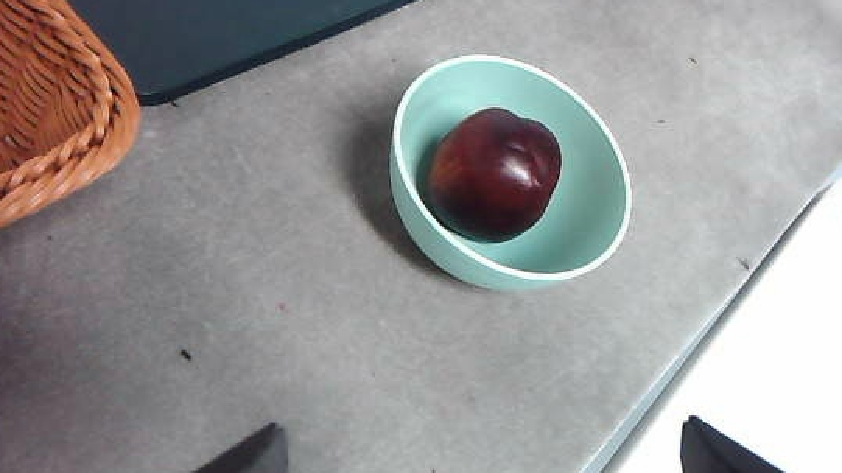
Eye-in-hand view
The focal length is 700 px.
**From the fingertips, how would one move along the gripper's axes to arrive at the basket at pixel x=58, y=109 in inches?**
6.3 left, then 1.3 up, then 6.5 forward

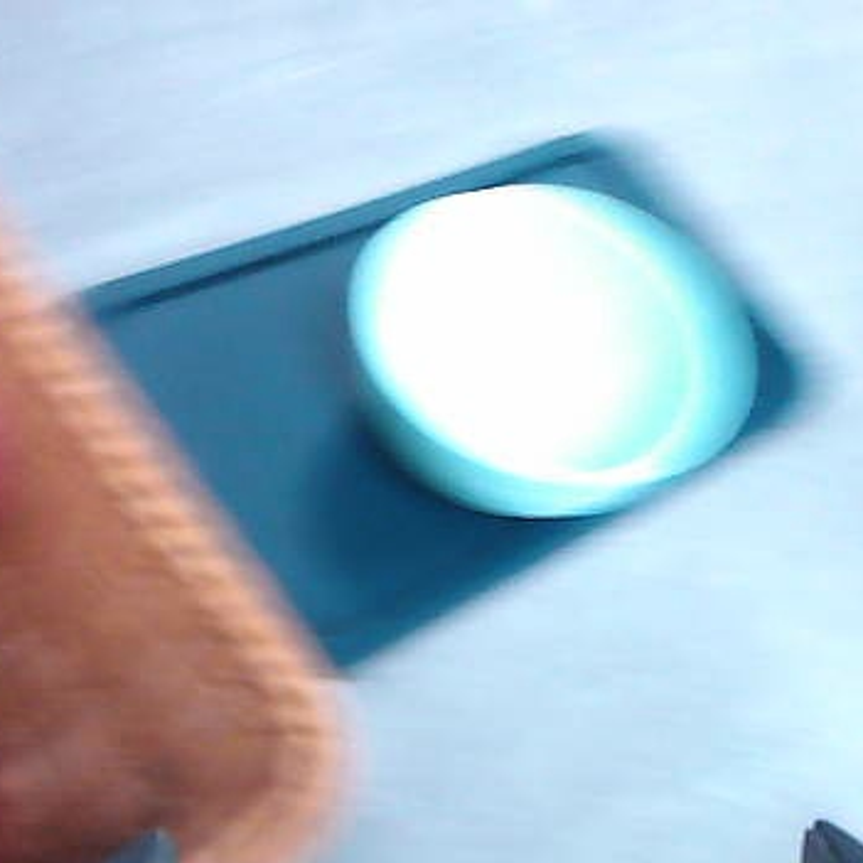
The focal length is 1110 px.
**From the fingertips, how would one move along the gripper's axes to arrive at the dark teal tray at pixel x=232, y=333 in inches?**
3.7 left, then 0.7 up, then 11.8 forward

